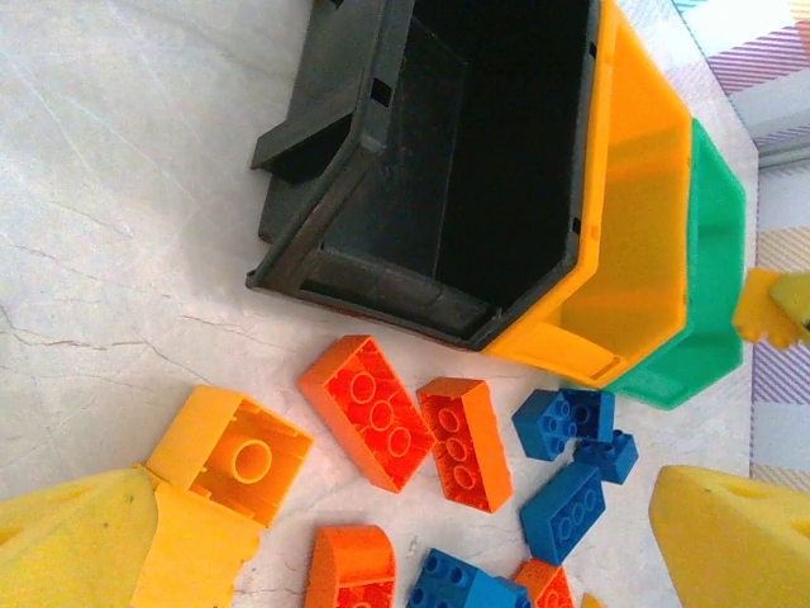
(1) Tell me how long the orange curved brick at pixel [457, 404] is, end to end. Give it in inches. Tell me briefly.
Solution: 2.7 inches or so.
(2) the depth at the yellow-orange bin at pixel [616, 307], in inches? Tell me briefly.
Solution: Maybe 12.3 inches.
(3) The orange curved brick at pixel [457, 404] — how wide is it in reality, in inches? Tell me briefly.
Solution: About 1.4 inches across.
